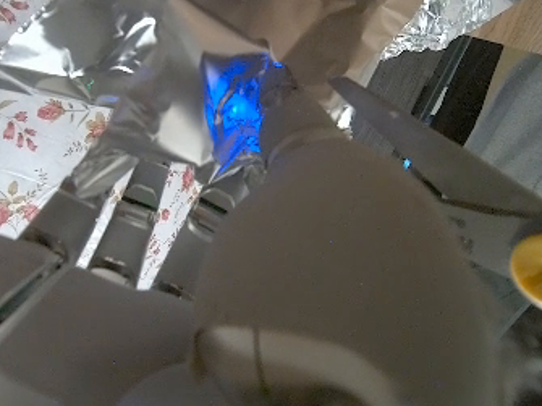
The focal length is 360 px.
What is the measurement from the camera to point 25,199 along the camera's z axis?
57.8cm

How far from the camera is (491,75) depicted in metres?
1.469

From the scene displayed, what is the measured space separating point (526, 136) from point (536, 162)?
7.2 cm

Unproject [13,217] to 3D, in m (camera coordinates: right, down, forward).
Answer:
(-0.463, 0.024, 0.571)

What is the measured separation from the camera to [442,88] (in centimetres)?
152.1

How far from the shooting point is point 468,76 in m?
1.514

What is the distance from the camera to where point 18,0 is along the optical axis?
17.55 inches

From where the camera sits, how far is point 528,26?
1.649 feet

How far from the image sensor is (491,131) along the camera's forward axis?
1.236 metres

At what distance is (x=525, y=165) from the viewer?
1.169 meters

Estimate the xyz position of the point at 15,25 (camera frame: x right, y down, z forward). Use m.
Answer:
(-0.364, -0.236, 0.454)

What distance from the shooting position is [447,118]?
1.556 metres

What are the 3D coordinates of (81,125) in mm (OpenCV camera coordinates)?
(-353, -134, 615)
